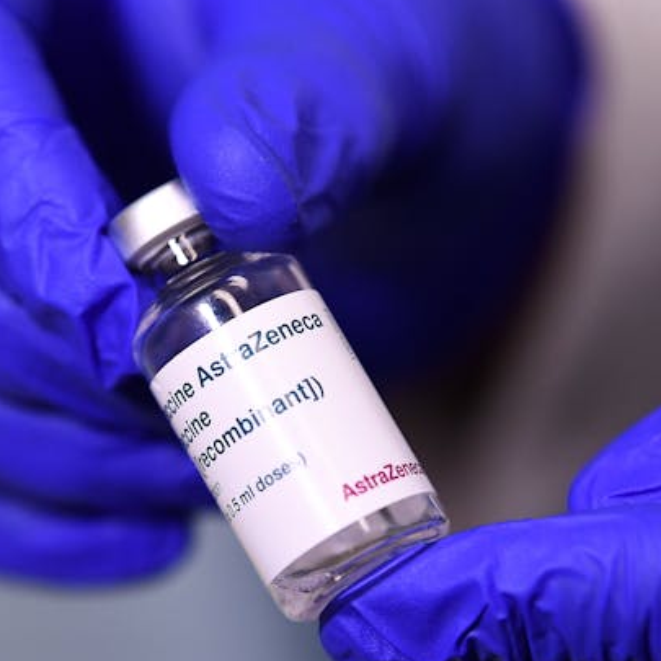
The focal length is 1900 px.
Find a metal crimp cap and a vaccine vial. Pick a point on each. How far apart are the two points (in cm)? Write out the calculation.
Metal crimp cap: at (154, 224), depth ≈ 24.3 cm
Vaccine vial: at (273, 407), depth ≈ 23.1 cm
Gap in the image plane ≈ 2.8 cm
Depth gap = 24.3 - 23.1 = 1.2 cm
Distance = √(gap in the image plane² + depth gap²) = √(2.8² + 1.2²) = 3.0 cm
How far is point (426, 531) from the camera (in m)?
0.244
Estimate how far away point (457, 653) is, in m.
0.241
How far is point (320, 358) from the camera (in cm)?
23.5
